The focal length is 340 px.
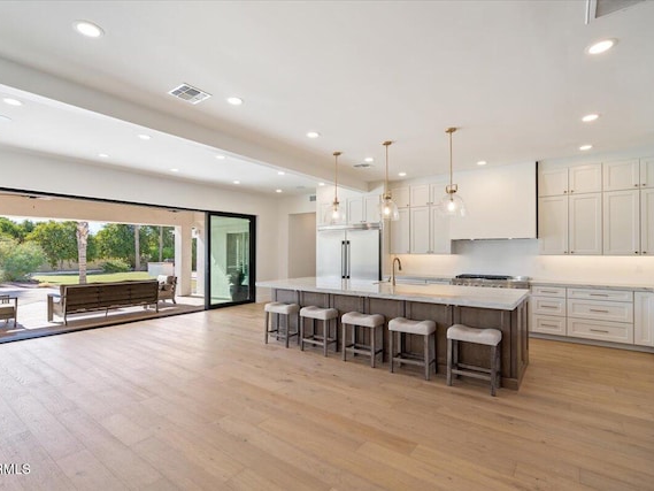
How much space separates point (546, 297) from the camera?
5.20 meters

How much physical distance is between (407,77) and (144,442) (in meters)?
3.42

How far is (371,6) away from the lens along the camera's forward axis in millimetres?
1995

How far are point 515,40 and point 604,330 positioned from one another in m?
4.32

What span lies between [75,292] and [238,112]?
5310mm

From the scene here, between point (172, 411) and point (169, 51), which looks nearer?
point (169, 51)

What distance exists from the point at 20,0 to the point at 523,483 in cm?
400

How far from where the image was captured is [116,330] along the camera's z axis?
571 centimetres

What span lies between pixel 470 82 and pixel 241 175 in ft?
15.0

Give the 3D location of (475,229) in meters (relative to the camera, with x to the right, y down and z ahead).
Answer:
(2.52, -0.28, 5.94)

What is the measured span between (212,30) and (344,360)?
140 inches

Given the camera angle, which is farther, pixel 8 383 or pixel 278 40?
pixel 8 383

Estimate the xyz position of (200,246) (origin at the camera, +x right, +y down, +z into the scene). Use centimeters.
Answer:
(-389, 3, 1032)

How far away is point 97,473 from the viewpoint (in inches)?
80.0

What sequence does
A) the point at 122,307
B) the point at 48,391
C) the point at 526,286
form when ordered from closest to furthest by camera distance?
the point at 48,391
the point at 526,286
the point at 122,307

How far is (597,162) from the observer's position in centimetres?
510

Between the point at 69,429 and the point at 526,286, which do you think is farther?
the point at 526,286

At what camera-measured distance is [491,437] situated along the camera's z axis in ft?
8.23

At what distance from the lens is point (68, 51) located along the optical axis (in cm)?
237

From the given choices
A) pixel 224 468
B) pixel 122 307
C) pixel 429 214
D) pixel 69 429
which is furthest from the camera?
pixel 122 307

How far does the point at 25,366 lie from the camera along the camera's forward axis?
3883 millimetres

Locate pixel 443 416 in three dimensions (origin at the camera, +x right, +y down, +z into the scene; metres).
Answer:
(0.94, 1.39, 2.81)

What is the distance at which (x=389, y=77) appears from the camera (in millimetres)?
2831
